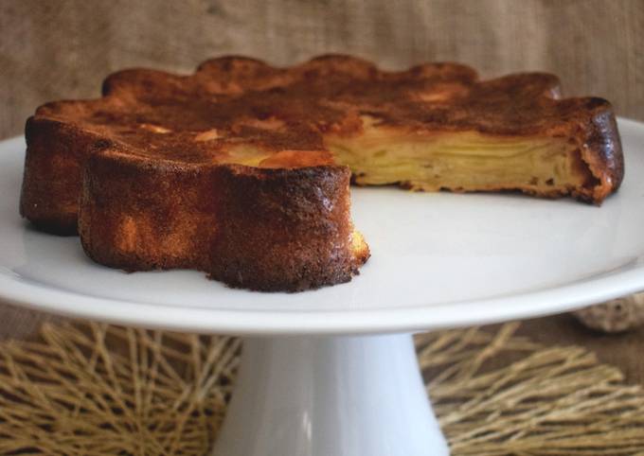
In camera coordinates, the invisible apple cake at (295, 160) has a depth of 22.2 inches.
